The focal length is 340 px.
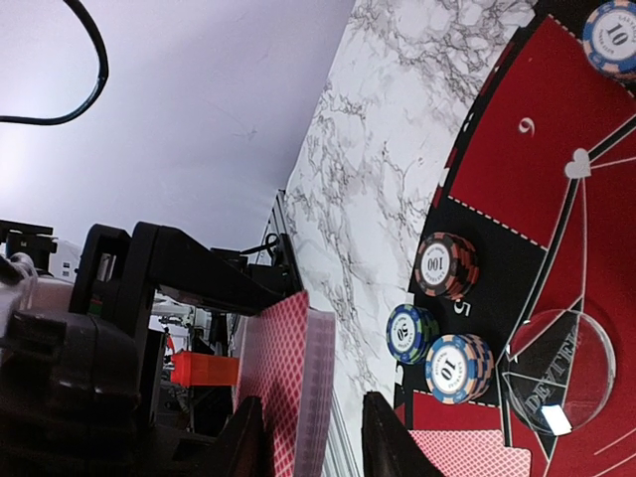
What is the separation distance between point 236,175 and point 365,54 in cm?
34.8

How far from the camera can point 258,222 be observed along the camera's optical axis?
2.355 ft

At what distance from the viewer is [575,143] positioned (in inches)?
5.22

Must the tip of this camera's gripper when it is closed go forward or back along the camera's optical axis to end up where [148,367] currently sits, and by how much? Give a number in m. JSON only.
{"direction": "forward", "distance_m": 0.045}

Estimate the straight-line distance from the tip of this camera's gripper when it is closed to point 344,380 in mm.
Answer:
248

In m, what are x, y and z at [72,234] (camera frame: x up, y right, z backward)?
(0.004, -0.534, -0.644)

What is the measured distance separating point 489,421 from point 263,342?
0.465ft

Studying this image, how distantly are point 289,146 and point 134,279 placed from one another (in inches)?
21.30

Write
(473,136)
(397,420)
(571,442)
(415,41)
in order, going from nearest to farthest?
(397,420) → (571,442) → (473,136) → (415,41)

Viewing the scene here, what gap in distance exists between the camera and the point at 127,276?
0.107 meters

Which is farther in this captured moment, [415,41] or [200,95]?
[200,95]

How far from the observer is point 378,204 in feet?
1.036

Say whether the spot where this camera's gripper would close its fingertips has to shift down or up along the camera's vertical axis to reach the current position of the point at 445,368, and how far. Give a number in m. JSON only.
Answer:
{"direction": "down", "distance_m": 0.023}

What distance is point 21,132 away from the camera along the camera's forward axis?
1.563 feet

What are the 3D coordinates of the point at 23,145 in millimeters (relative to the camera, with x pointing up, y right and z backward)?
(177, -561, -493)

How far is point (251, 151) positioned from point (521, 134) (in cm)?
50.8

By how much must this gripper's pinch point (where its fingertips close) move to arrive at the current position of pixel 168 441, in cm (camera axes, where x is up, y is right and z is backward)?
(-2.7, -5.6, -1.5)

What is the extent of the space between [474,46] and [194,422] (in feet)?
10.811

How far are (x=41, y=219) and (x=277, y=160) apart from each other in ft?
1.799

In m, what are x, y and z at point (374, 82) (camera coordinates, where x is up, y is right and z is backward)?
(0.171, 0.072, -0.354)

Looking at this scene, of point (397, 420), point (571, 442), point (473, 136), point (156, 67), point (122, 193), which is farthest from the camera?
point (122, 193)

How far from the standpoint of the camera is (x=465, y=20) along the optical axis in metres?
0.216

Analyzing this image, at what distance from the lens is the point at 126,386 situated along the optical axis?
3.8 cm

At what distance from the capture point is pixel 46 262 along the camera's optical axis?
322 millimetres

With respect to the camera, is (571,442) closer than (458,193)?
Yes

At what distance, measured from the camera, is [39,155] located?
0.517 m

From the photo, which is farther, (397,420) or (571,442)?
(571,442)
